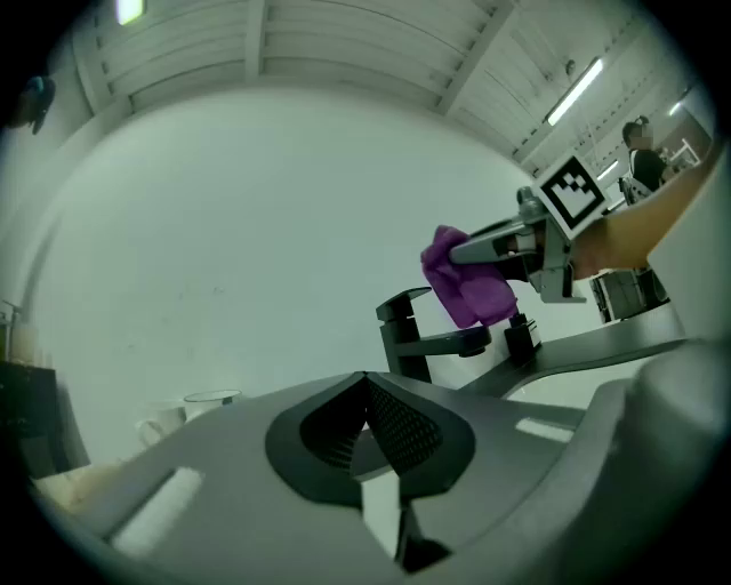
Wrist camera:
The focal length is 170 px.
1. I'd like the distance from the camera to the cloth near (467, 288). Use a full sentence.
In this image, the depth of the cloth near (467, 288) is roughly 8.0 inches.
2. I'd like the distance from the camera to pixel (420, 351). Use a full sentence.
In this image, the depth of pixel (420, 351) is roughly 6.9 inches.
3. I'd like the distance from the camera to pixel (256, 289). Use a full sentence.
In this image, the depth of pixel (256, 289) is roughly 10.2 inches.
